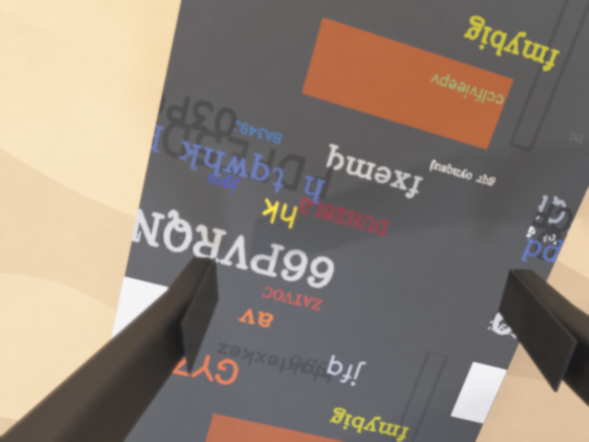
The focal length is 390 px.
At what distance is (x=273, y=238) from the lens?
5.01 inches

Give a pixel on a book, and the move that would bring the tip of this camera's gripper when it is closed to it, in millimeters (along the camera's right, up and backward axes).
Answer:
(357,208), offset (3, 22, -17)

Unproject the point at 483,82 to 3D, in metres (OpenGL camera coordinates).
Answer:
(0.058, 0.042, -0.119)

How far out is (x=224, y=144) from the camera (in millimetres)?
120

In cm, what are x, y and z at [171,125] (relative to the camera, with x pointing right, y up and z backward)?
(-3.7, 2.9, -11.8)

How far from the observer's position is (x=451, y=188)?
4.96 inches

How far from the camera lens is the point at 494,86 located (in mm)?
120

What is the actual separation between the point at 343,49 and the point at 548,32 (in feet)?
0.20

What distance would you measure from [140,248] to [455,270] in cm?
10.5

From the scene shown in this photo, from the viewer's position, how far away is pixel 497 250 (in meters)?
0.13

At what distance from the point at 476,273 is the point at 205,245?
9.1cm

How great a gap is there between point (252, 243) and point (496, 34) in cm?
9.8

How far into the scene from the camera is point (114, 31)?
132 millimetres

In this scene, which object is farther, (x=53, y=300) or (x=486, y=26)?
(x=53, y=300)

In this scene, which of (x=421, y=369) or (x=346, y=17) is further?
(x=421, y=369)

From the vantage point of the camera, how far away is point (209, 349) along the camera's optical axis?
0.14 metres

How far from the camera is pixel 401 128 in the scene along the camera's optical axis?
121 millimetres
